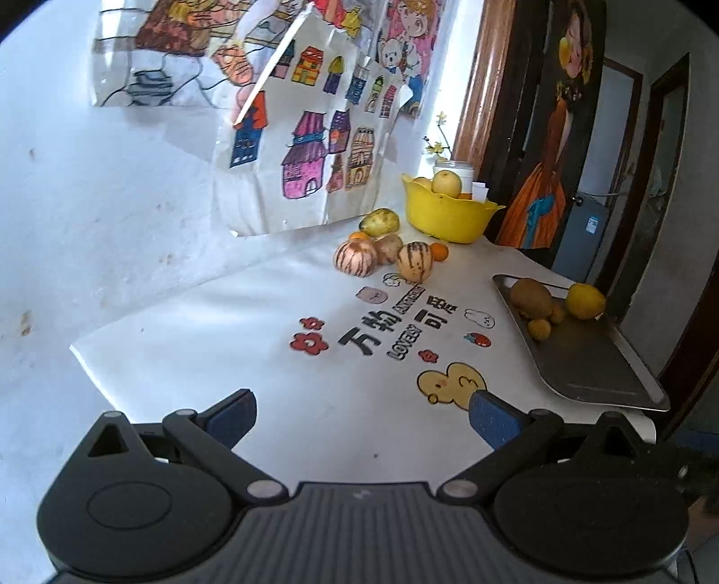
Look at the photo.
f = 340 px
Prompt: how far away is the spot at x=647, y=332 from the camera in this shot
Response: Approx. 110.9 cm.

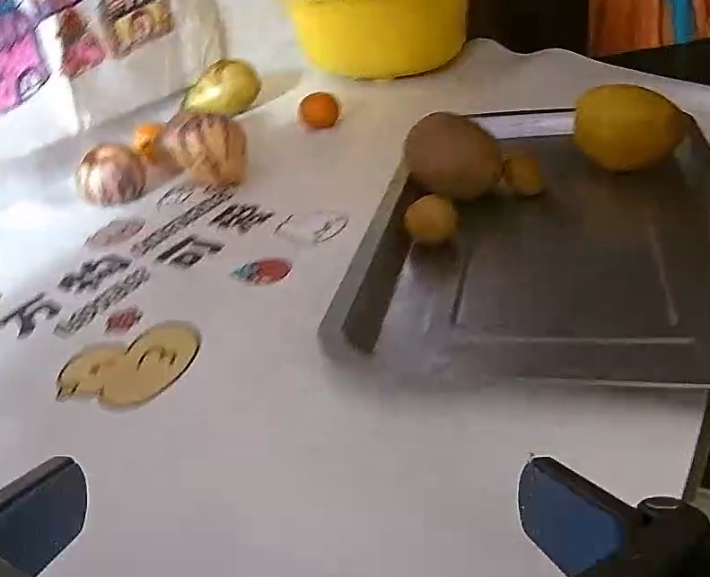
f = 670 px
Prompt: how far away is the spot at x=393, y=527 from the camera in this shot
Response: Approx. 21.2 cm.

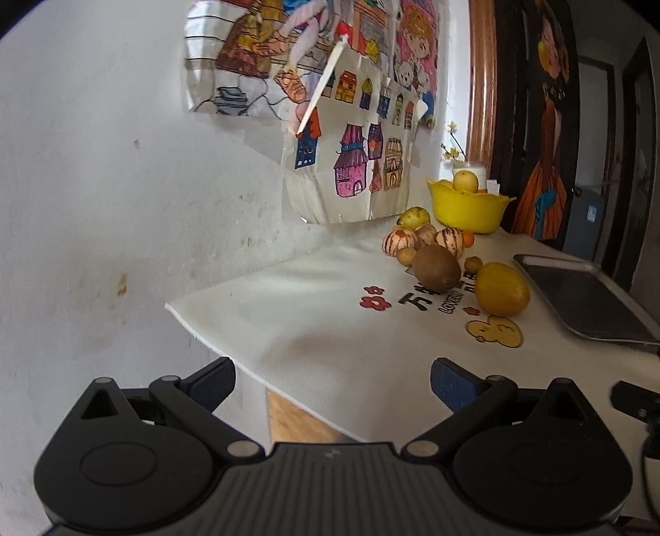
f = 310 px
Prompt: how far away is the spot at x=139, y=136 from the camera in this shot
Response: Approx. 19.3 cm.

